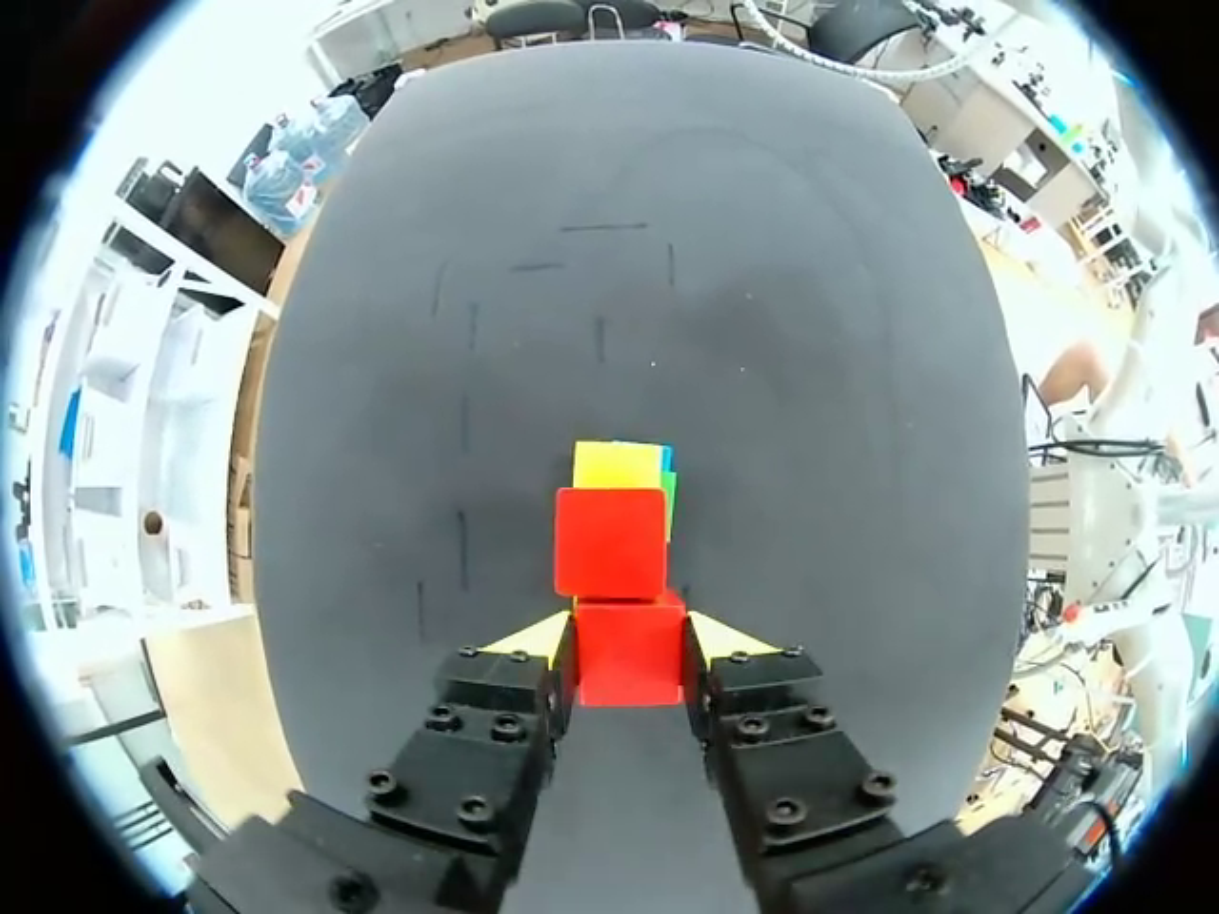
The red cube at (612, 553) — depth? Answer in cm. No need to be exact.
The depth is 10 centimetres.

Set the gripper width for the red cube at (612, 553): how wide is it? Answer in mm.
About 30 millimetres across.

